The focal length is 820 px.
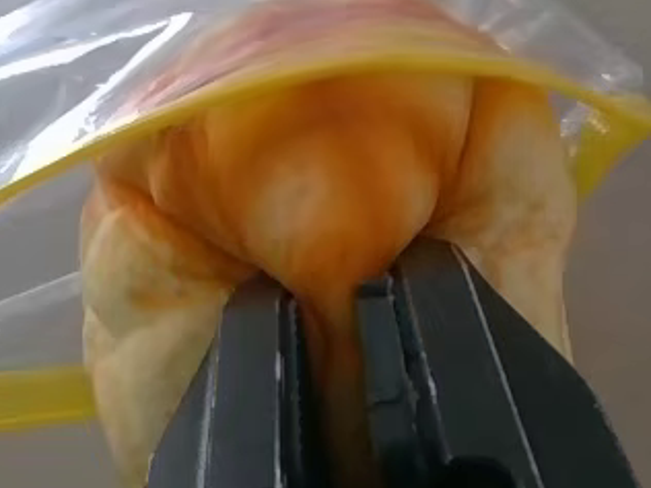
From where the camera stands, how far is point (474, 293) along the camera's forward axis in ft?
0.26

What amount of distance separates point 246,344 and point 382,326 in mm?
13

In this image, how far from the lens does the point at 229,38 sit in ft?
0.34

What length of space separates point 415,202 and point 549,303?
23 millimetres

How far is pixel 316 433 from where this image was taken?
0.07 meters

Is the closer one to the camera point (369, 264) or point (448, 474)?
point (448, 474)

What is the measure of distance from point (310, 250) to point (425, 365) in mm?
20

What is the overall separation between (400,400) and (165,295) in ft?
0.13

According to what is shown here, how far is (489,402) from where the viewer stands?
2.63 inches

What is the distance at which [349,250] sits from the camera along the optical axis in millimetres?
84

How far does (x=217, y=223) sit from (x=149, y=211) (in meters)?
0.01

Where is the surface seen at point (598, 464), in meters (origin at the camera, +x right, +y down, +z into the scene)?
(0.021, 0.017, 0.064)

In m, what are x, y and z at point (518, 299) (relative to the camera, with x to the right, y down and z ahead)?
(0.022, 0.006, 0.096)

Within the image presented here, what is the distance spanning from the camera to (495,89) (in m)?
0.10

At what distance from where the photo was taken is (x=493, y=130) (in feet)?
0.33

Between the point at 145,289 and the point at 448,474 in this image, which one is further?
the point at 145,289

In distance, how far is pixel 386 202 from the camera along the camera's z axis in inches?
3.40

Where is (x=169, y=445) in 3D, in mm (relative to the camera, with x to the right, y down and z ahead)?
(-13, 17, 70)

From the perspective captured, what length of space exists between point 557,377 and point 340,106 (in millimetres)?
38

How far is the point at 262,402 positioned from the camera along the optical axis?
6.9cm
